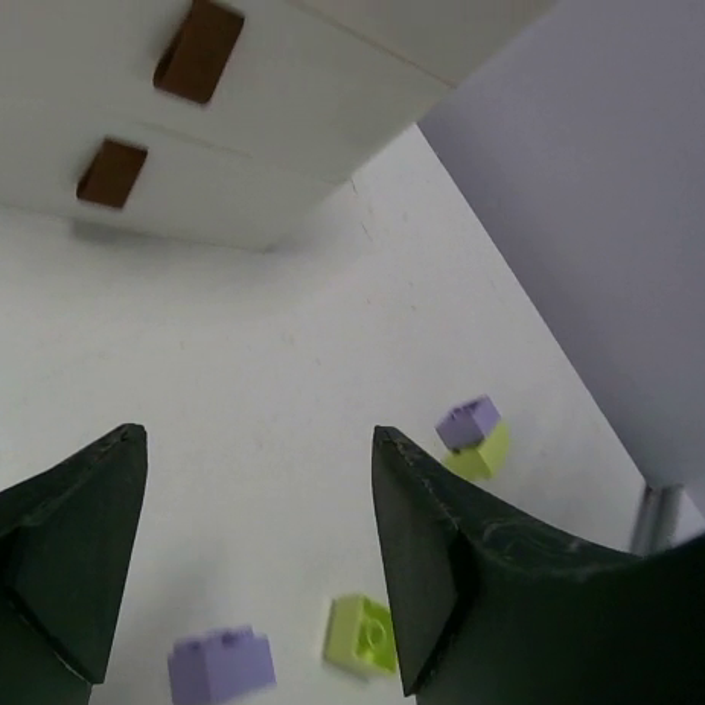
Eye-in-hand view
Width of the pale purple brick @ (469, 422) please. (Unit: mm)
31 mm
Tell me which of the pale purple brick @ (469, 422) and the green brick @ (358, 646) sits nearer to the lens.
the green brick
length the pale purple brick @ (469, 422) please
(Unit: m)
0.04 m
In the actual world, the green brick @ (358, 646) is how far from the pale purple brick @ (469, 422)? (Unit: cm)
18 cm
